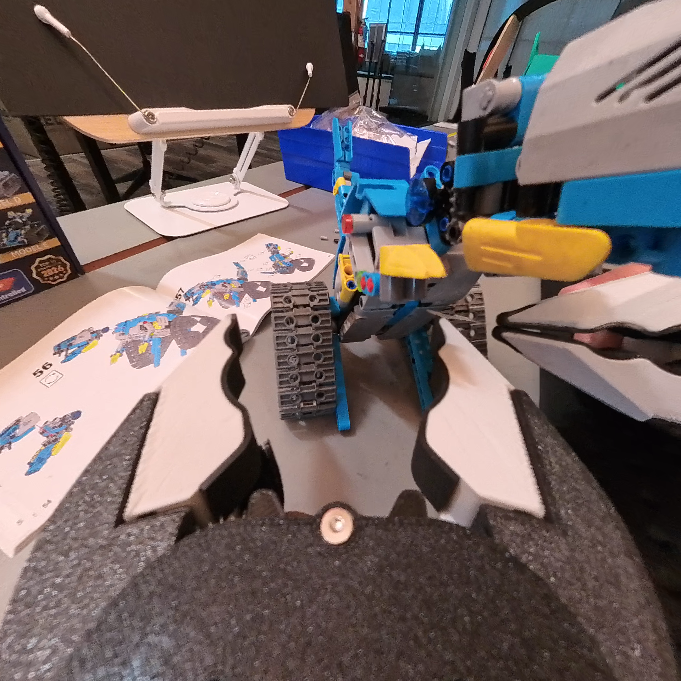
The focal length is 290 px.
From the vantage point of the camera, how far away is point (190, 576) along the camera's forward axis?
1.78 inches

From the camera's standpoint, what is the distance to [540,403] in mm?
234

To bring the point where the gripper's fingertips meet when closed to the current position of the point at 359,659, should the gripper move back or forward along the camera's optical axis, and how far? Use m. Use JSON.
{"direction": "back", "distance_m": 0.115}

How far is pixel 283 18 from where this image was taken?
0.383m

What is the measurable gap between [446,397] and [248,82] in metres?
0.473

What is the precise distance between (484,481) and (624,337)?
12.7 cm

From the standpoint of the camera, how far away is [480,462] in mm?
67

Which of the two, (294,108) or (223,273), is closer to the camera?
(223,273)

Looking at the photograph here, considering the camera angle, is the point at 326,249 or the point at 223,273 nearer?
the point at 223,273

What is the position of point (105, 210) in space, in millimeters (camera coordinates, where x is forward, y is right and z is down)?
(444, -366, -203)

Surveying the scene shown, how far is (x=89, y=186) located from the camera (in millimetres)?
2130

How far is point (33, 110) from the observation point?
25.1cm

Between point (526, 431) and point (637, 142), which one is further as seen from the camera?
point (526, 431)

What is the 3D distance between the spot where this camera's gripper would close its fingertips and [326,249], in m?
0.280

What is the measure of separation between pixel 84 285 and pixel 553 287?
533 mm

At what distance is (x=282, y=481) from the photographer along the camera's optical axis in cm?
18.1

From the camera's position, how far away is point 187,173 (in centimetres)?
242.3

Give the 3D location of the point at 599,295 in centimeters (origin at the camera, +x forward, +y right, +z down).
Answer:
(11.1, 10.1, -1.7)

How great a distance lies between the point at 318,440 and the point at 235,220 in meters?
0.382

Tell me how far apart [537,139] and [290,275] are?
306 millimetres

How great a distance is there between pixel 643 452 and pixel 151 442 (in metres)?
0.275

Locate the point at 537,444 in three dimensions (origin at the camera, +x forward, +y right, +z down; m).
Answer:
(0.071, 0.049, 0.026)

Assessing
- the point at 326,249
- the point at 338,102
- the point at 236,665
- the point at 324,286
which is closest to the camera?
the point at 236,665

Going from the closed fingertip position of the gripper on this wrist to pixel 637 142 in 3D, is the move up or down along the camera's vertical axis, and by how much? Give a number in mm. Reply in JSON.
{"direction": "up", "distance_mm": 17}

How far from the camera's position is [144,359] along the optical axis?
21.6 cm

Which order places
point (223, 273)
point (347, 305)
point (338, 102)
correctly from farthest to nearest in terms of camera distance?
point (338, 102) → point (223, 273) → point (347, 305)

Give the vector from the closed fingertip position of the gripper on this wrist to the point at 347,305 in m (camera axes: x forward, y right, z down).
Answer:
(0.019, 0.004, -0.006)
